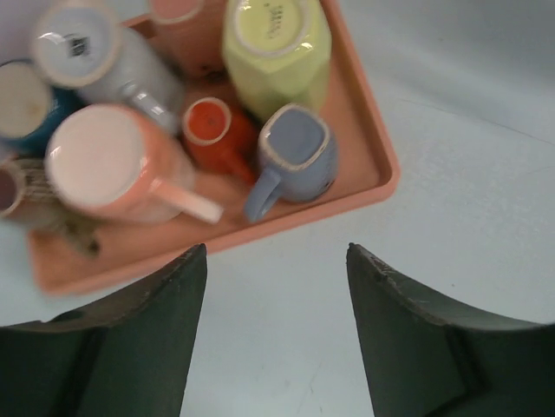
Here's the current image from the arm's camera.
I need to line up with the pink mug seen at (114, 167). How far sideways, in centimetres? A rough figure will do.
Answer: 11 left
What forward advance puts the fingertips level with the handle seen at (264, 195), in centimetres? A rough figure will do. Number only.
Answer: 9
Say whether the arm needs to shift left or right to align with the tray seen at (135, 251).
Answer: left
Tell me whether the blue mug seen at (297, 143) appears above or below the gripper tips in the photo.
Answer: above
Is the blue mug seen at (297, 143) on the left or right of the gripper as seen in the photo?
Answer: right
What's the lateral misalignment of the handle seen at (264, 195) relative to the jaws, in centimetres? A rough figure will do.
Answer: 1 left
